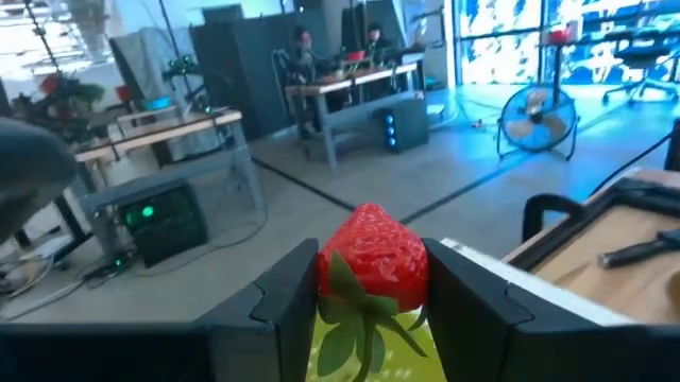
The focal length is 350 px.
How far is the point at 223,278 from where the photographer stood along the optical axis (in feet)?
7.443

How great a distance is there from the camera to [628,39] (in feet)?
11.390

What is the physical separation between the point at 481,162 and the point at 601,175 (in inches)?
35.97

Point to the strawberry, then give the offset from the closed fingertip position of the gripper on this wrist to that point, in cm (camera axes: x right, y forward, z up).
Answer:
(374, 258), offset (-0.2, -2.1, 0.3)

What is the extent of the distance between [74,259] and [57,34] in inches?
82.80

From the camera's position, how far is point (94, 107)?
2.858 meters

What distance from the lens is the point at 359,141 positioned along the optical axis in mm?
4484

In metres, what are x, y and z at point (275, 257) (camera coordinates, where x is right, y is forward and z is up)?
(-0.463, 2.399, -0.437)

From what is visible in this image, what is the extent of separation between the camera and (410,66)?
392.0cm

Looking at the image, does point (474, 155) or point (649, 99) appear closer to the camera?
point (474, 155)

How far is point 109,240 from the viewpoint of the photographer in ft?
8.498

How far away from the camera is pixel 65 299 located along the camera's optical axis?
7.749 feet

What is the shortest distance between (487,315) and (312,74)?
3.862 meters

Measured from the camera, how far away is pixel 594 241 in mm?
528

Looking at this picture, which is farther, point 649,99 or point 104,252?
point 649,99

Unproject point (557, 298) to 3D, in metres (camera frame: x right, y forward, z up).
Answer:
(0.165, 0.261, -0.080)

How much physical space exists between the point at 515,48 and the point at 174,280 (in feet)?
15.165

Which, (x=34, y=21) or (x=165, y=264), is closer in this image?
(x=165, y=264)
